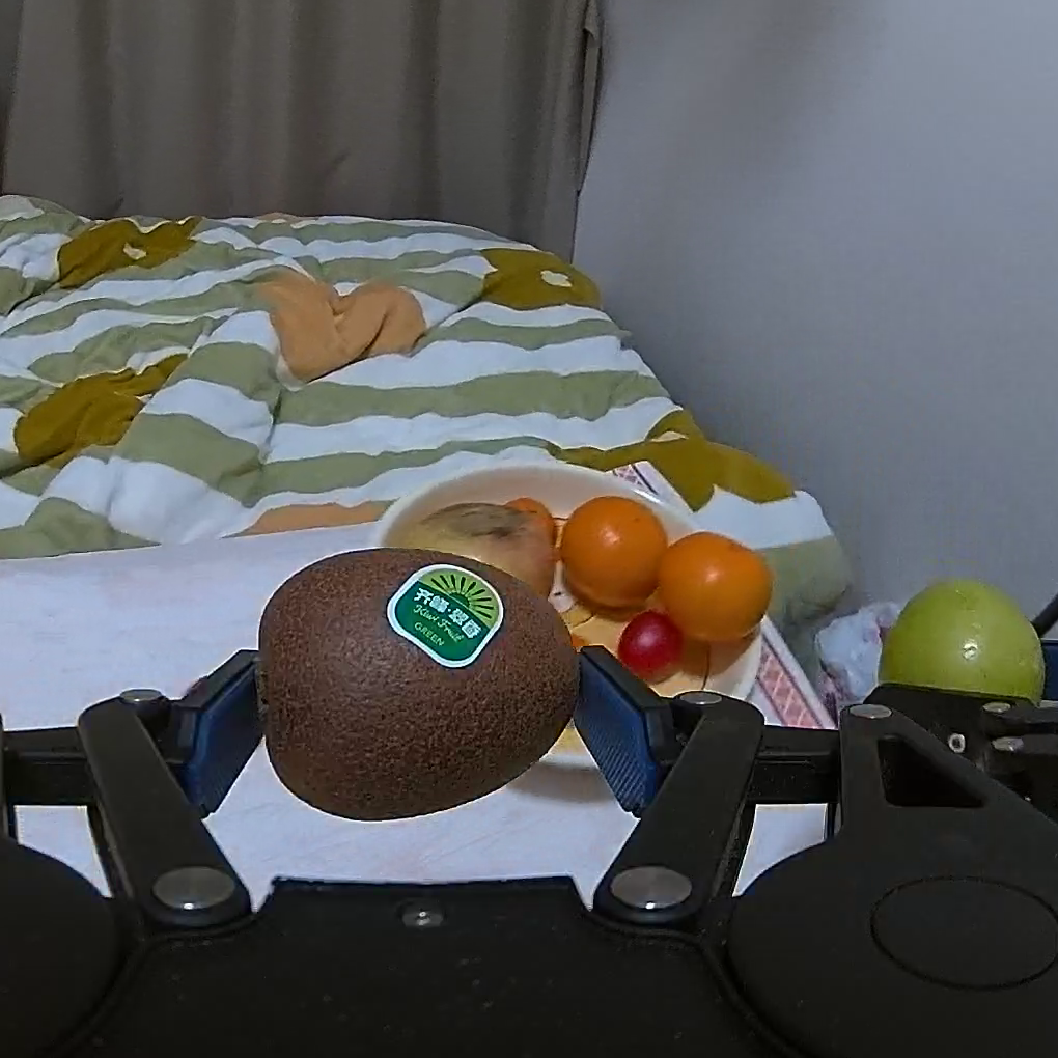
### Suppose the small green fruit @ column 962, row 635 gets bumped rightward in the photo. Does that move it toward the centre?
No.

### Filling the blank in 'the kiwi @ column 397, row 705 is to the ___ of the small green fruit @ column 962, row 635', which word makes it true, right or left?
Left.

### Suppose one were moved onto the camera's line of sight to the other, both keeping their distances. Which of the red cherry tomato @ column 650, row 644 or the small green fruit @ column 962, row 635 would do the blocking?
The small green fruit.

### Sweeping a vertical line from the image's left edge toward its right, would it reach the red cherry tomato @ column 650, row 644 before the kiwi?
No.

